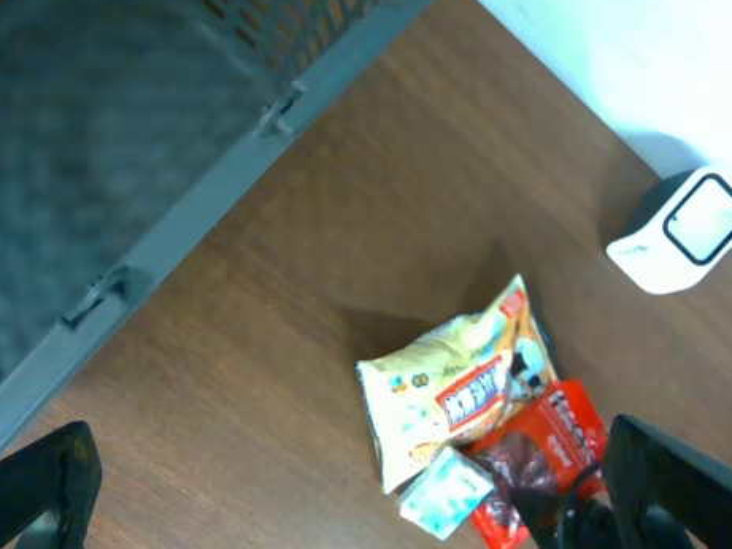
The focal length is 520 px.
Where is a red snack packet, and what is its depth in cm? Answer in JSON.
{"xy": [547, 445], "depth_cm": 49.3}
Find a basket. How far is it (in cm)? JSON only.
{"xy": [77, 108], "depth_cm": 42.5}
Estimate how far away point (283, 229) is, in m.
0.492
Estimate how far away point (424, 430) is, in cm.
46.2
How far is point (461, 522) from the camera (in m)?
0.504
